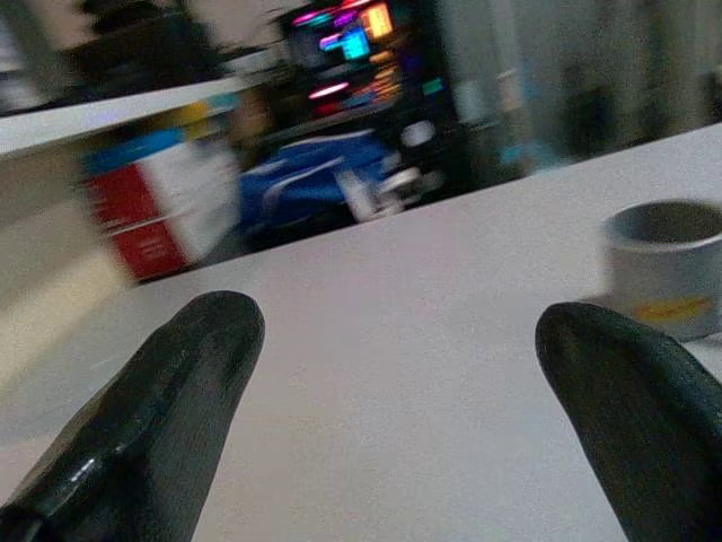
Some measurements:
**How far is point (228, 233) from where the picture was taken? Tell me briefly.**
Around 91.9 cm.

**Where along the depth axis is point (315, 168), counting from the camera? Tell me briefly.**
Looks like 78.6 cm.

**Could you estimate how far point (157, 412) is from the camera? Answer in a sentence.**
I'd say 6.1 cm.

**Give me the depth of point (615, 455). Tell me briefly.**
About 7.9 cm.

